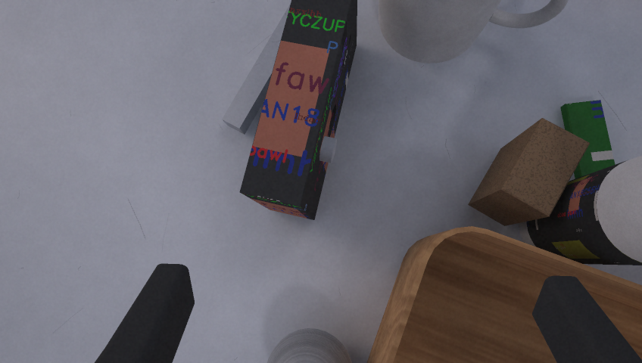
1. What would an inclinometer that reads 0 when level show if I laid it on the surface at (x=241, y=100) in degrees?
Roughly 0 deg
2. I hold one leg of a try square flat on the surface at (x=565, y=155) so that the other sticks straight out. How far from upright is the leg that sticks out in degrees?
Roughly 0 deg
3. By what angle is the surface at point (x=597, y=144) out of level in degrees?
Roughly 0 deg
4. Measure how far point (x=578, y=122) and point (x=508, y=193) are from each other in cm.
Roughly 11.6 centimetres
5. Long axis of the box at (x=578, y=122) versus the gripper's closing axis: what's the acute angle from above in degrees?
Roughly 83 deg
